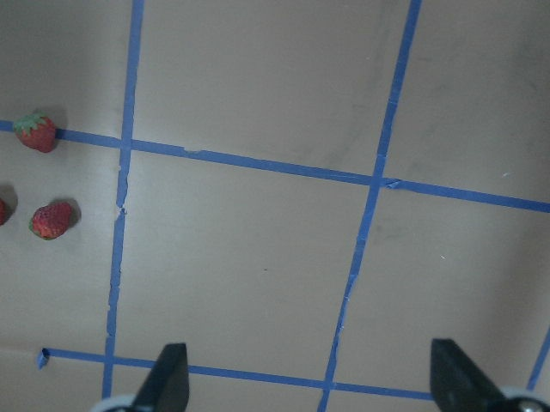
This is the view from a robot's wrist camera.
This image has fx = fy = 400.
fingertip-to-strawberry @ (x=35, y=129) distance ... 312 millimeters
